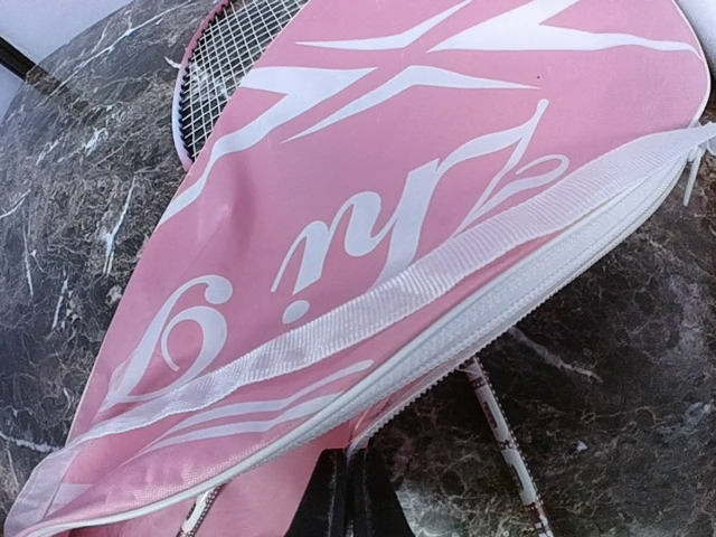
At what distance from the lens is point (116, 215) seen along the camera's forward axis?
227mm

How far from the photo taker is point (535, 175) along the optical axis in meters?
0.133

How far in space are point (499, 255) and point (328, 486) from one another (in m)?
0.088

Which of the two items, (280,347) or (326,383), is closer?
(326,383)

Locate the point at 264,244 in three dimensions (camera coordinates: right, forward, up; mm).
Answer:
(-35, 158, 10)

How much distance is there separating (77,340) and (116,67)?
10.65 inches

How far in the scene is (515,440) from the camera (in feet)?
0.412

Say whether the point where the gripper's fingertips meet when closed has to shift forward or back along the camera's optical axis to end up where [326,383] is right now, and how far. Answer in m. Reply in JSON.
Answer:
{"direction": "forward", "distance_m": 0.026}

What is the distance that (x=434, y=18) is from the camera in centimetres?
16.4

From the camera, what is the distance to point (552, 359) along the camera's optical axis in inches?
5.10

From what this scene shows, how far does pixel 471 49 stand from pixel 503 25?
25 millimetres

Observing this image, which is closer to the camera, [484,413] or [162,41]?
[484,413]

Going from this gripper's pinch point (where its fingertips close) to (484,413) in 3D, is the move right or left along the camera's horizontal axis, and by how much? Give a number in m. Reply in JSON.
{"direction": "right", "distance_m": 0.051}

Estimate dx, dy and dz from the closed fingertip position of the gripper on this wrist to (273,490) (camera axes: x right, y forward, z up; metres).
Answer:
(-0.029, 0.036, -0.034)

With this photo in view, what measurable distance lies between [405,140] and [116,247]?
0.190m

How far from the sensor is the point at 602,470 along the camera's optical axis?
0.111 metres

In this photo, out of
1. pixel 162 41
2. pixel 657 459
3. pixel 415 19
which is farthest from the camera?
pixel 162 41

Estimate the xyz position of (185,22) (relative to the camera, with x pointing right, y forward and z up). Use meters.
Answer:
(-0.149, 0.280, 0.226)

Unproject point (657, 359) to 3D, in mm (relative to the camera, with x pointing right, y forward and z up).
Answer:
(122, 115, -36)

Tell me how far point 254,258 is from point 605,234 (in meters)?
0.137

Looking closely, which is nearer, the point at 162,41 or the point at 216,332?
the point at 216,332

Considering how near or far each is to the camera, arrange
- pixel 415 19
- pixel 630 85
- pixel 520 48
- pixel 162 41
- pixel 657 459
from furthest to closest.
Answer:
pixel 162 41 → pixel 415 19 → pixel 520 48 → pixel 630 85 → pixel 657 459

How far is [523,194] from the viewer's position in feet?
0.432

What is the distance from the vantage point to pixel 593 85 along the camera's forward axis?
131mm

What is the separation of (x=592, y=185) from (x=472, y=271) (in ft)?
0.190

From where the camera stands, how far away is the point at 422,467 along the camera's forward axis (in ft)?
0.437

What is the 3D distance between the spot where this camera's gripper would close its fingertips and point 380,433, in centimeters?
5.1
